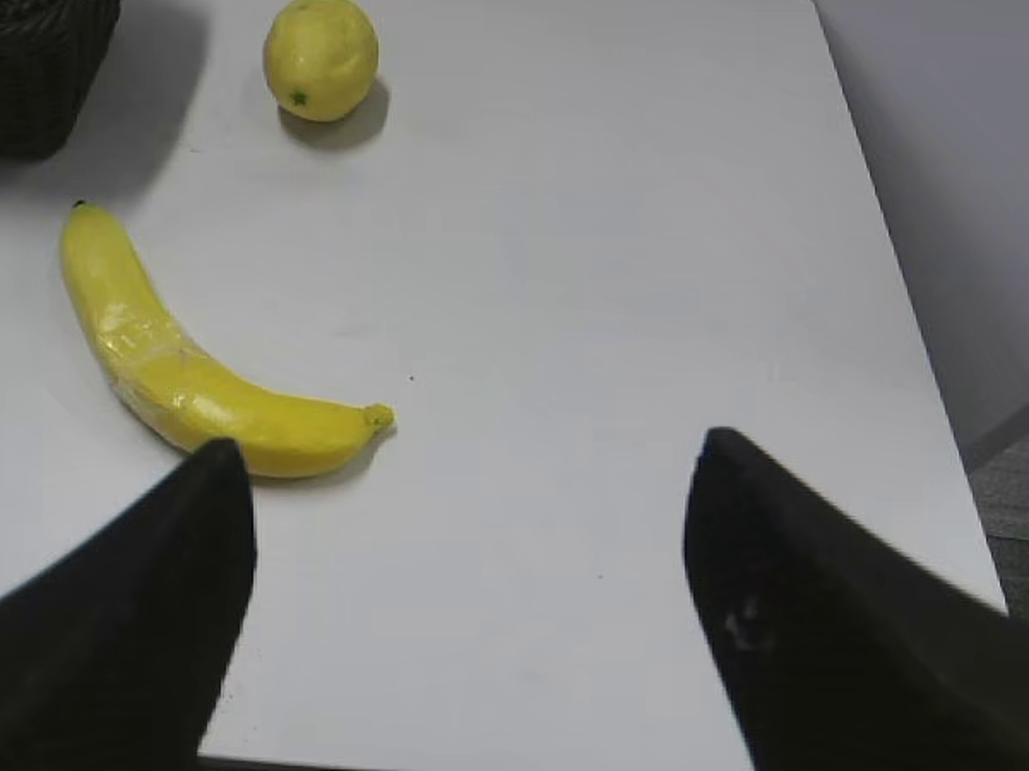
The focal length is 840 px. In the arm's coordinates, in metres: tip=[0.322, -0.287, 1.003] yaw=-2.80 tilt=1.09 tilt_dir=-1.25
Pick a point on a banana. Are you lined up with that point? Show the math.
Banana: at (173, 376)
Where the gripper would land, going straight down: below the picture
Gap right in the picture: about -0.114 m
Gap up in the picture: about 0.152 m
Picture right, in the arm's axes = (cos(yaw), sin(yaw)) = (cos(-2.80), sin(-2.80)) = (-0.942, -0.335)
Picture up, in the arm's axes = (-sin(yaw), cos(yaw)) = (0.335, -0.942)
Move = gap right * picture right + gap up * picture up = -0.114 * (-0.942, -0.335) + 0.152 * (0.335, -0.942) = (0.158, -0.105) m
New position = tip + move = (0.322, -0.287) + (0.158, -0.105) = (0.480, -0.392) m
Length of the move = sqrt(0.158^2 + (-0.105)^2) = 0.190 m
Lined up (within 0.02 m)? 0.190 >= 0.02, so no
